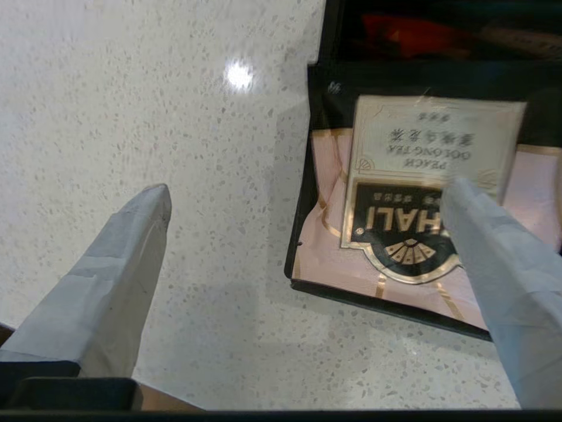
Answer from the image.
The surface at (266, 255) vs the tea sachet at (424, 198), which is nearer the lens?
tea sachet at (424, 198)
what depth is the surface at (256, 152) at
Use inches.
9.6
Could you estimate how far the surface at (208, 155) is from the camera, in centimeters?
25.4
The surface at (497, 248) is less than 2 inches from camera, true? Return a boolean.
false
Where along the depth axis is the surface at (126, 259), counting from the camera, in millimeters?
91
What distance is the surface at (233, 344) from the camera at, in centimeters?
24.6
